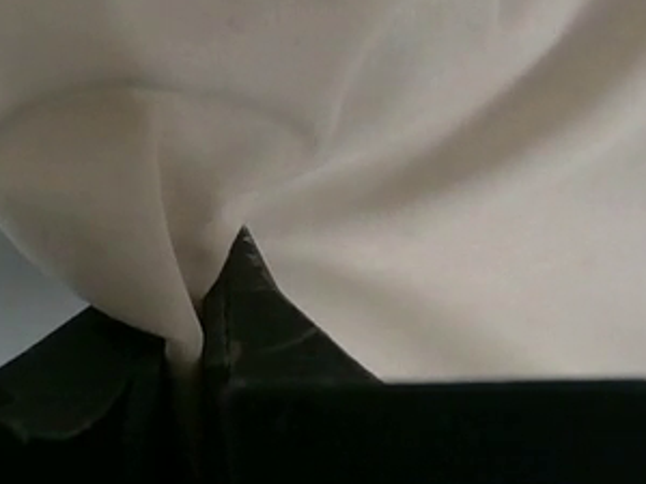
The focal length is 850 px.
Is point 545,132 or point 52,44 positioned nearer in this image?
point 52,44

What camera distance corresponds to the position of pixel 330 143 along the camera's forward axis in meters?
0.16

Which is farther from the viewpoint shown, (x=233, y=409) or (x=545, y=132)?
(x=545, y=132)

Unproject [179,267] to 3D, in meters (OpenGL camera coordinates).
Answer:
(-0.021, -0.004, -0.123)

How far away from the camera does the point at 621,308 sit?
0.804 feet

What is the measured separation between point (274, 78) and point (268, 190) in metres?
0.02

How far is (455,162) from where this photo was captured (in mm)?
180

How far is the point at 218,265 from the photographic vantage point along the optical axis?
5.01 inches

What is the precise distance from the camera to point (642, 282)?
245 millimetres

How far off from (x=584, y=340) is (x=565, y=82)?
0.268 ft

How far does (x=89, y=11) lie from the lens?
123mm

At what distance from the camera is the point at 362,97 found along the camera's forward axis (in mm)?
157

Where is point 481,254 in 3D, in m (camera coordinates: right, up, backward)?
(0.036, -0.003, -0.197)

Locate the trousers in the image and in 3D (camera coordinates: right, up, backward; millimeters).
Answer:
(373, 76), at (9, 31, -156)

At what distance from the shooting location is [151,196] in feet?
0.41

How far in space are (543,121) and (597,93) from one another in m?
0.02

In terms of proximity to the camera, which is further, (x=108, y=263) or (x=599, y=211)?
(x=599, y=211)

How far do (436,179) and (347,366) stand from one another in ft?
0.32
